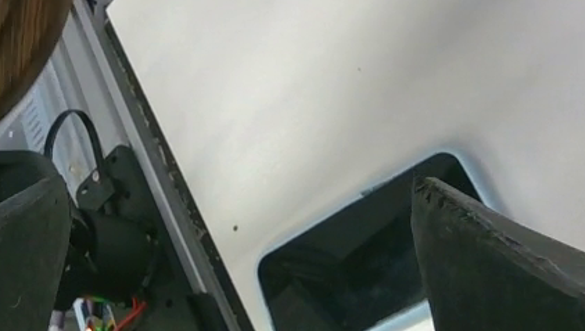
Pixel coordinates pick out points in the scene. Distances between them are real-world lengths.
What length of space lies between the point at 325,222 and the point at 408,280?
0.205 ft

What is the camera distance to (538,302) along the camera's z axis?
0.291ft

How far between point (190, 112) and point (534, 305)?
15.85 inches

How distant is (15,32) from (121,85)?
435 mm

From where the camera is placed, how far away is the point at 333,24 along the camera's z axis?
412 millimetres

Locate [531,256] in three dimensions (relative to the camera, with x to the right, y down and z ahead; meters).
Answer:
(0.037, 0.014, 0.097)

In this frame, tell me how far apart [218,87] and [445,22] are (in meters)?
0.179

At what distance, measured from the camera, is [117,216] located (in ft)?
1.413

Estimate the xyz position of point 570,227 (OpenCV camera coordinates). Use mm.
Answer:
(134, 30, 303)

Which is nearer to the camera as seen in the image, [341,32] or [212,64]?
[341,32]

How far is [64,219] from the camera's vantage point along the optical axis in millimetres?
141

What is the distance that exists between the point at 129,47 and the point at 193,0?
8.1cm

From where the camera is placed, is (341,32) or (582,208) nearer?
(582,208)

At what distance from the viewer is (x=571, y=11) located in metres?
0.325

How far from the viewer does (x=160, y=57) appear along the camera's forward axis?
1.671ft

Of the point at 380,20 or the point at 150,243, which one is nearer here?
the point at 380,20

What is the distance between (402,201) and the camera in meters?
0.341

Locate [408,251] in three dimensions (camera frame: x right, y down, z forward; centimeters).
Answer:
(6.2, 4.6, 33.4)

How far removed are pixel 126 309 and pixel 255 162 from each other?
0.143m

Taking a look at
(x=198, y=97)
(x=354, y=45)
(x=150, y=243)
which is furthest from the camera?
(x=198, y=97)

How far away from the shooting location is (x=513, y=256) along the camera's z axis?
9.7cm

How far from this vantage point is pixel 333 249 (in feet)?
1.177

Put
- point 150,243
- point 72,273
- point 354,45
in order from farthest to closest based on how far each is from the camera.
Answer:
point 150,243
point 354,45
point 72,273
